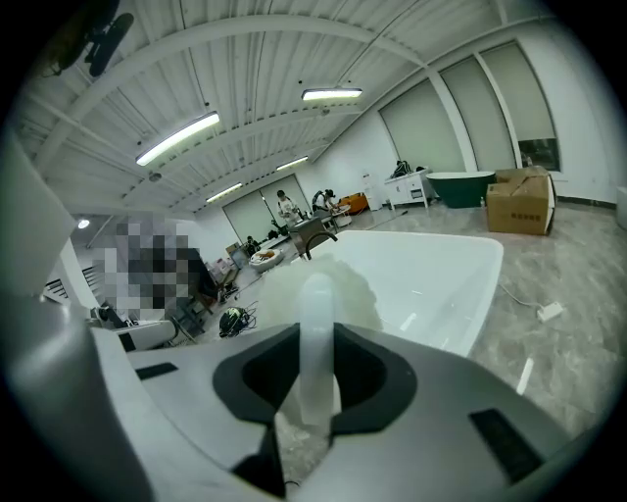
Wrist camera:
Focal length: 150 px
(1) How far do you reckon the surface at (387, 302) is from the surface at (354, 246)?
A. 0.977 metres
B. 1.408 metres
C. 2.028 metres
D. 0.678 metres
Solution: D
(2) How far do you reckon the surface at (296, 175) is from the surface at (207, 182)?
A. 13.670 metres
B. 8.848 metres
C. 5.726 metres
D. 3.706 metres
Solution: D
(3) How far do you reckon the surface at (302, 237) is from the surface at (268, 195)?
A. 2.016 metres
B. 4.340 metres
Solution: B
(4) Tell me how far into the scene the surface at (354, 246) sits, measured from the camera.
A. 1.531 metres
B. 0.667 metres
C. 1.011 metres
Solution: A
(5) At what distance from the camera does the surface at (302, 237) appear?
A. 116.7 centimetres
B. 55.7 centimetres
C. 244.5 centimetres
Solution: C
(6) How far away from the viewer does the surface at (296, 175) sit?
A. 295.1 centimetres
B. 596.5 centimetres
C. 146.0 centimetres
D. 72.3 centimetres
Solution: B
